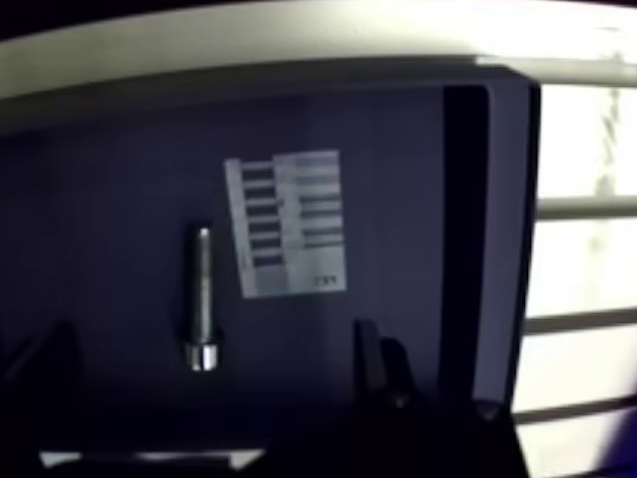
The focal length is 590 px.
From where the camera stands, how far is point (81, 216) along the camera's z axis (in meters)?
0.188

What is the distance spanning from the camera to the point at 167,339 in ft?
0.687

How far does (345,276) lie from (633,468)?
0.204m

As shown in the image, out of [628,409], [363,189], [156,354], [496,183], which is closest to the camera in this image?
[496,183]

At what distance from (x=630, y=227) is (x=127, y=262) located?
18.5cm

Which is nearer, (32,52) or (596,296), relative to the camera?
(32,52)

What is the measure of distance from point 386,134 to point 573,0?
7.8 centimetres

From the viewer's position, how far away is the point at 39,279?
0.648ft

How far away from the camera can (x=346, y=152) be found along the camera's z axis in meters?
0.182

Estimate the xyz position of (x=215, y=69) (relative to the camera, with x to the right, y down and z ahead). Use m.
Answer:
(-0.032, -0.053, 0.176)

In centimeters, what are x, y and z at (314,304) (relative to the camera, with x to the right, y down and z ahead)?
(-0.1, 2.3, 20.4)

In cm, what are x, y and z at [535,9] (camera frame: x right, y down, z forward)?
(6.9, -7.4, 17.0)

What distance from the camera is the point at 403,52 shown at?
0.577 ft

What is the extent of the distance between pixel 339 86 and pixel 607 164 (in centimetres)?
10.8

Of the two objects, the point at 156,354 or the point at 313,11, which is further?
the point at 156,354

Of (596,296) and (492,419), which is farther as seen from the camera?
(596,296)

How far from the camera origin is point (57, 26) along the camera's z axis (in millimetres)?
168

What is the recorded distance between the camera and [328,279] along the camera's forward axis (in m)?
0.200

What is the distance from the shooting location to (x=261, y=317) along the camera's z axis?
20.6 centimetres

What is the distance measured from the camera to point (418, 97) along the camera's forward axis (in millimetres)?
175

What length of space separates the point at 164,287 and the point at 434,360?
10.3cm

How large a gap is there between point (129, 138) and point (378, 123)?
0.078m

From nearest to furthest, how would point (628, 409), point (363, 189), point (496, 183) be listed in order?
point (496, 183) → point (363, 189) → point (628, 409)
